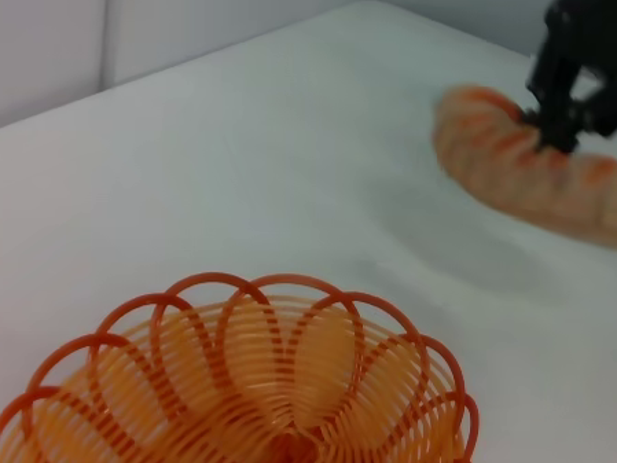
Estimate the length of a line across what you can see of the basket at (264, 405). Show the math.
Physical span ~ 15.1 cm
Opposite edges: (14, 399), (472, 399)
Apparent span = 472 - 14 = 458 px
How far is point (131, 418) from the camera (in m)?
0.280
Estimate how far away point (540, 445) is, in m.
0.348
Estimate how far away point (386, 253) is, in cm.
44.5
